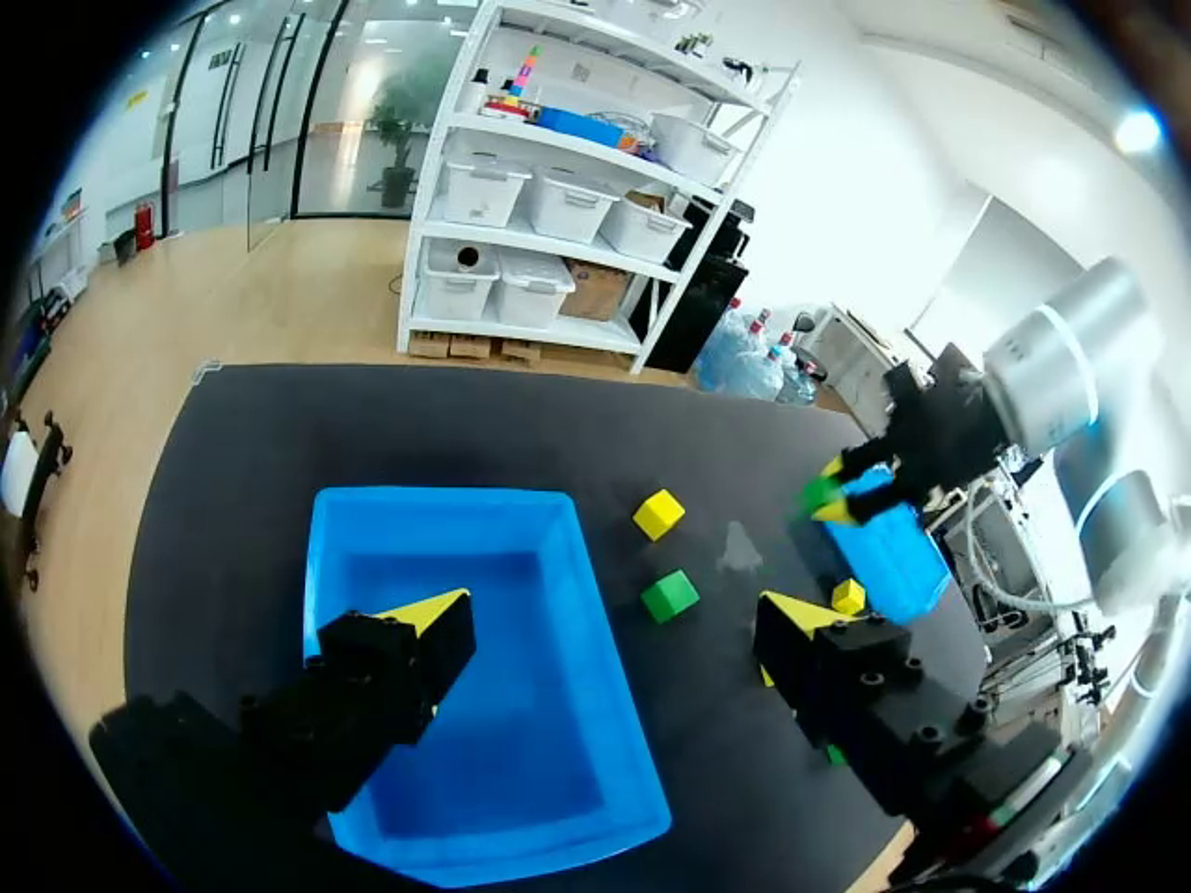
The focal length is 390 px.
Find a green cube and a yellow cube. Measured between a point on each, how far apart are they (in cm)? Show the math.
Green cube: at (672, 594), depth ~ 29.4 cm
Yellow cube: at (659, 512), depth ~ 34.8 cm
Gap in the image plane ~ 5.9 cm
Depth gap = 34.8 - 29.4 = 5.4 cm
Total distance = sqrt(gap in the image plane**2 + depth gap**2) = sqrt(5.9**2 + 5.4**2) = 8.0 cm
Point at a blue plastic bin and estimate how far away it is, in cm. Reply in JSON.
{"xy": [527, 780], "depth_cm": 18.4}
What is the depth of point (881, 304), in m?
2.716
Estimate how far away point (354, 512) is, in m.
0.201
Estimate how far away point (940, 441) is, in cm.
21.8
